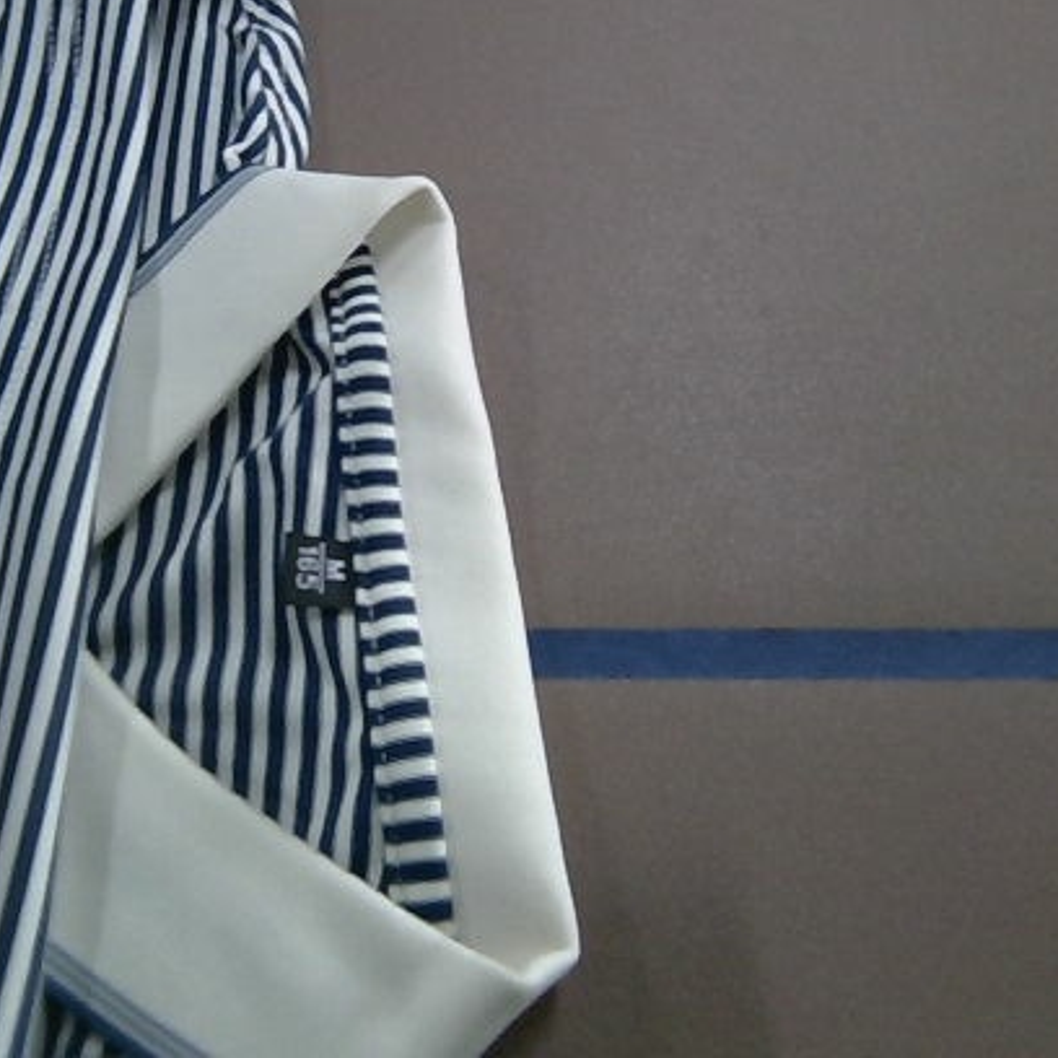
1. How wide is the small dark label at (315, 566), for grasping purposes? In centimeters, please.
1.3 cm
